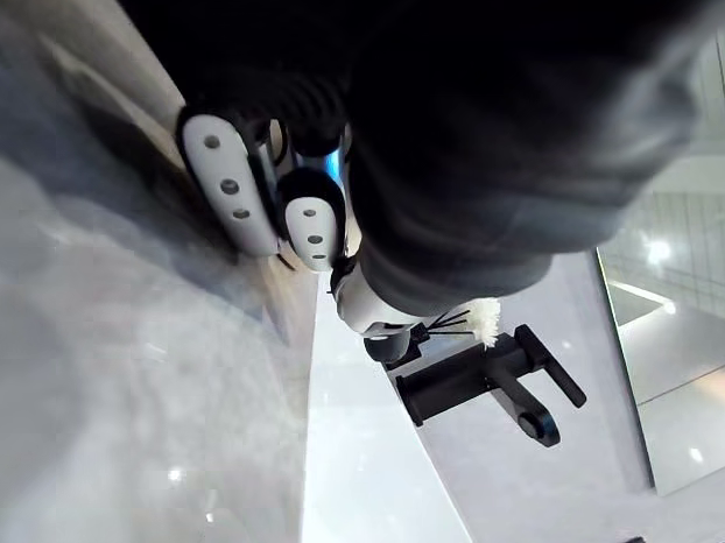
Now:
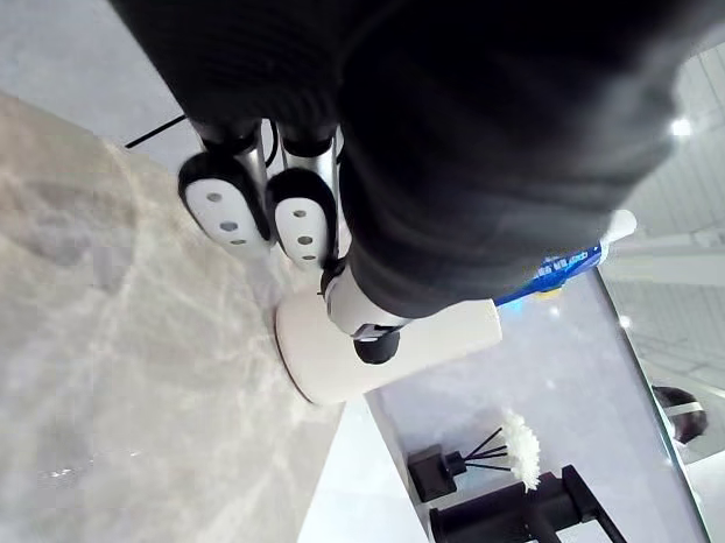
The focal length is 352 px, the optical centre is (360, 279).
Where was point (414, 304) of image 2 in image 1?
on the gripper
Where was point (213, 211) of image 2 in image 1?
moved
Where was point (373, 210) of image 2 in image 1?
on the gripper
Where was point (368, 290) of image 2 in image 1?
on the gripper
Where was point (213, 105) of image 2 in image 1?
on the gripper
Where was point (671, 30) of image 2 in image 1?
on the gripper
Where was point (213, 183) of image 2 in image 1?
moved
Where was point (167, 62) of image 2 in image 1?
on the gripper
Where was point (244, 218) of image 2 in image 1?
moved
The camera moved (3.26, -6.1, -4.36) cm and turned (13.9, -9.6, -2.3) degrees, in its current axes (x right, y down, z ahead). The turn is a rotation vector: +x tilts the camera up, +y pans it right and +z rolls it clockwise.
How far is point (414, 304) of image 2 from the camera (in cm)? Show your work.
In image 1: it moves with the camera, so can't triangulate
Depth ≈ 7.2 cm
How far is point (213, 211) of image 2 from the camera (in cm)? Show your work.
In image 1: it moved, so can't triangulate
Depth ≈ 9.9 cm
